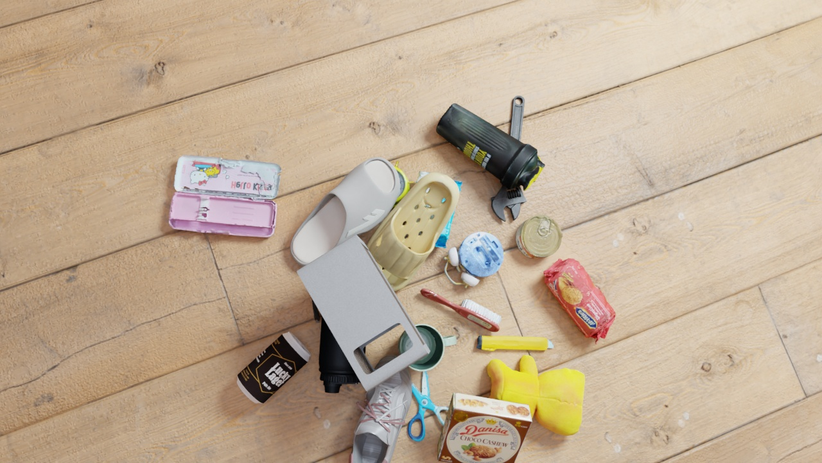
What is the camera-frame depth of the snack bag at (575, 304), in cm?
116.4
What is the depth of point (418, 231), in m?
1.057
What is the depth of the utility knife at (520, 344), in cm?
116.8
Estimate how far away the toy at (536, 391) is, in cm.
112.5
